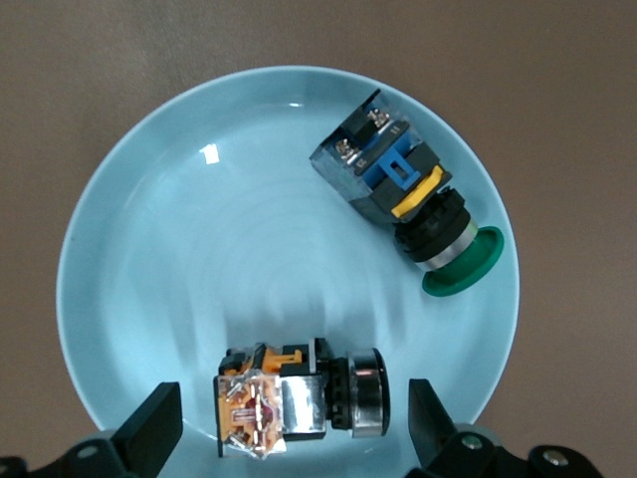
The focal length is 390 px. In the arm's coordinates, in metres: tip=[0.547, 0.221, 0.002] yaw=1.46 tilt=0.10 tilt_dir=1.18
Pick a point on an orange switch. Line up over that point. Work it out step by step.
Orange switch: pixel (299, 399)
Where the gripper would land: (297, 389)
Offset right in the picture ≈ 0.001 m
Offset up in the picture ≈ 0.004 m
Picture right, in the arm's axes = (cos(yaw), sin(yaw)) = (cos(1.46), sin(1.46)) = (0.111, 0.994)
Picture up, in the arm's axes = (-sin(yaw), cos(yaw)) = (-0.994, 0.111)
Move = offset right × picture right + offset up × picture up = 0.001 × (0.111, 0.994) + 0.004 × (-0.994, 0.111) = (-0.004, 0.001) m
Target = tip + move = (0.547, 0.221) + (-0.004, 0.001) = (0.543, 0.222) m
Length of the move = √((-0.004)² + 0.001²) = 0.004 m
Lined up before moving (within 0.02 m)? 0.004 < 0.02, so yes
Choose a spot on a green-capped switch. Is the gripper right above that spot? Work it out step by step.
Green-capped switch: pixel (398, 204)
Where the gripper would land: (297, 389)
Offset right in the picture ≈ 0.038 m
Offset up in the picture ≈ 0.078 m
Picture right, in the arm's axes = (cos(yaw), sin(yaw)) = (cos(1.46), sin(1.46)) = (0.111, 0.994)
Picture up, in the arm's axes = (-sin(yaw), cos(yaw)) = (-0.994, 0.111)
Move = offset right × picture right + offset up × picture up = 0.038 × (0.111, 0.994) + 0.078 × (-0.994, 0.111) = (-0.073, 0.046) m
Target = tip + move = (0.547, 0.221) + (-0.073, 0.046) = (0.474, 0.267) m
Length of the move = √((-0.073)² + 0.046²) = 0.086 m
Lined up (within 0.02 m)? 0.086 ≥ 0.02, so no
